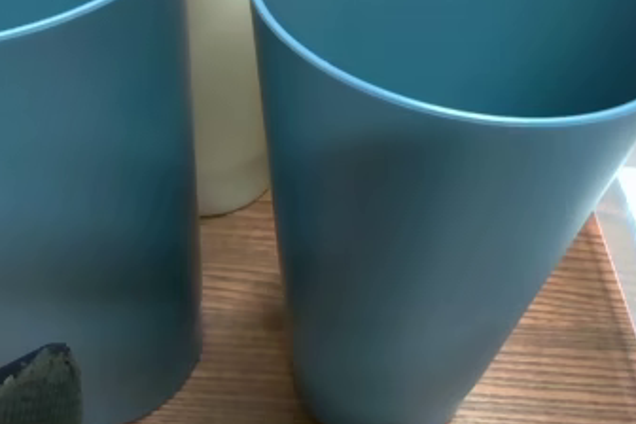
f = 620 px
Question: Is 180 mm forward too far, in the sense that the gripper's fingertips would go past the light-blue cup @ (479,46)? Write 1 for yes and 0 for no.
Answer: 1

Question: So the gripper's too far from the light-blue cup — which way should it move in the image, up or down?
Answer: up

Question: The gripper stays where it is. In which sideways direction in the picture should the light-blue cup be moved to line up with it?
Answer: left

